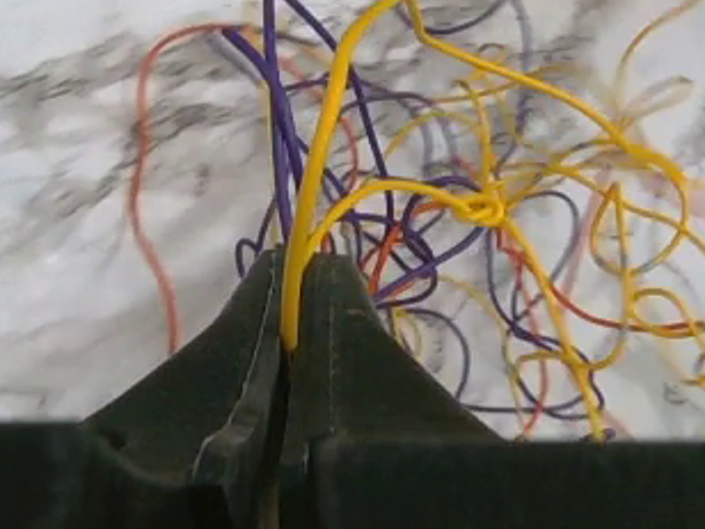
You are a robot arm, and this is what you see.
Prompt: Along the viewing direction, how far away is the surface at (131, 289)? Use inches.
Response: Estimated at 10.6in.

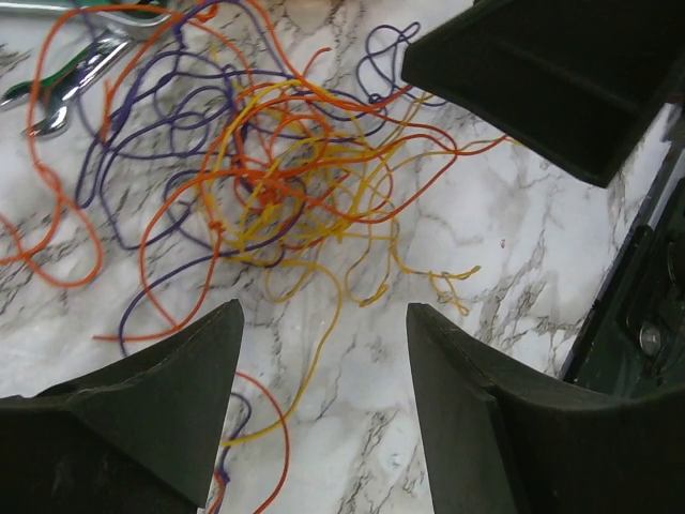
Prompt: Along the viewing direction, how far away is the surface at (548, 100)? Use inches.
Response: Estimated at 4.9in.

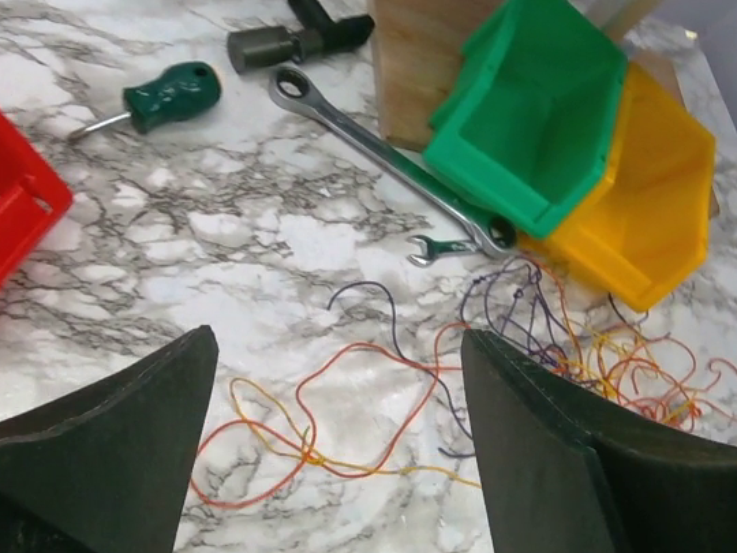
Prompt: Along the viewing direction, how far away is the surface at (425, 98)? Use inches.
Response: Estimated at 17.7in.

